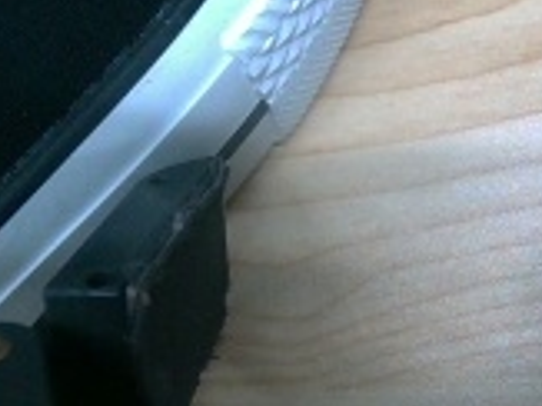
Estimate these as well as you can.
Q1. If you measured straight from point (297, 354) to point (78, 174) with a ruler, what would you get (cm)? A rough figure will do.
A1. around 4 cm

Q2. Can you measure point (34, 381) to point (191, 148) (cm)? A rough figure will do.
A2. around 5 cm

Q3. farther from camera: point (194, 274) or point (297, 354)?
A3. point (297, 354)

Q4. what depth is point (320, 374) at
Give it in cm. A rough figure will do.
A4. around 10 cm

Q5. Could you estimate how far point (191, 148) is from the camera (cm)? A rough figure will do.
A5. around 10 cm

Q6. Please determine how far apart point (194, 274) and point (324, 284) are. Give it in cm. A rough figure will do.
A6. around 3 cm

